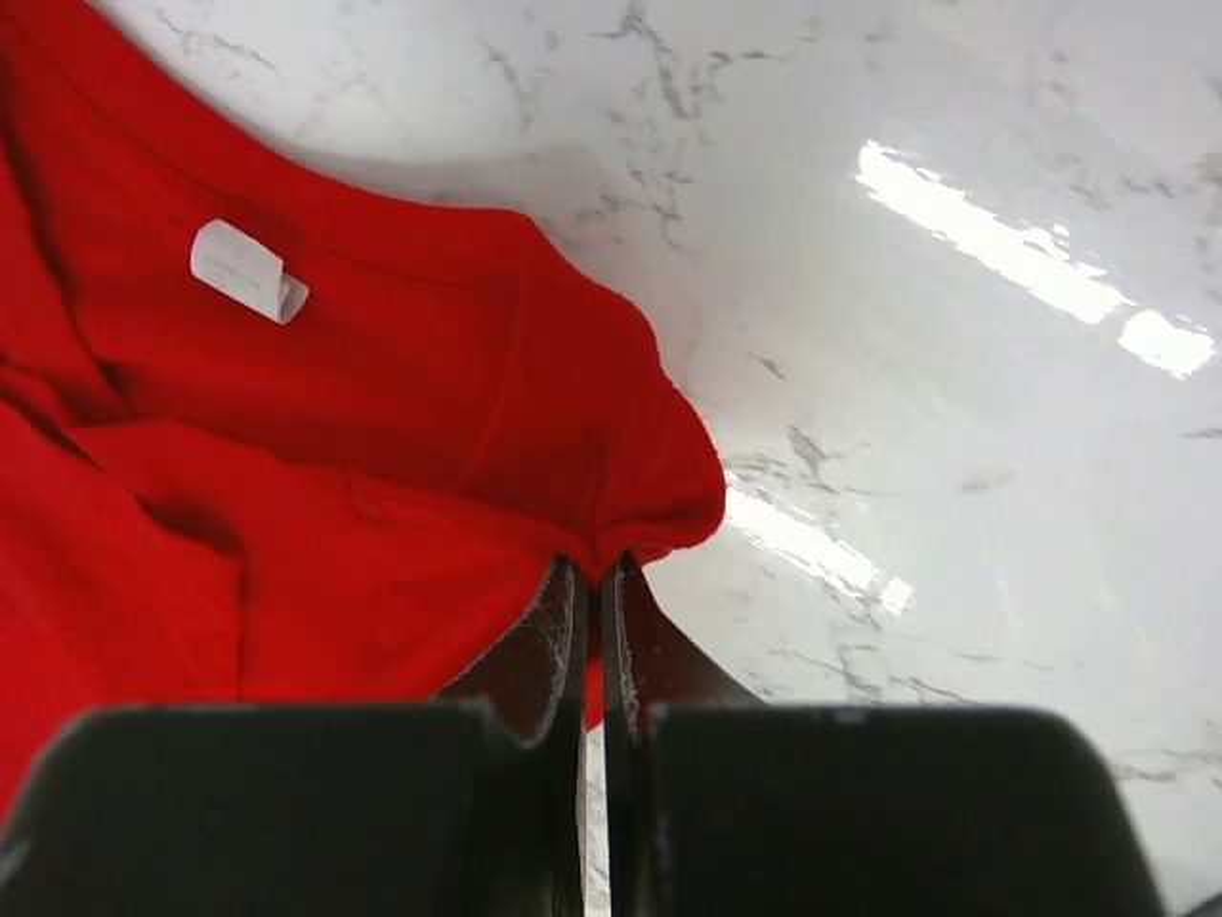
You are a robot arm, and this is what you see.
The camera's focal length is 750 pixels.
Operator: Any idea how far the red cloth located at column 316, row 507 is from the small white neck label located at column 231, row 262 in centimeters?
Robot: 6.3cm.
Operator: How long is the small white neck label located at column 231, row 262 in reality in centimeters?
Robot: 2.8cm.
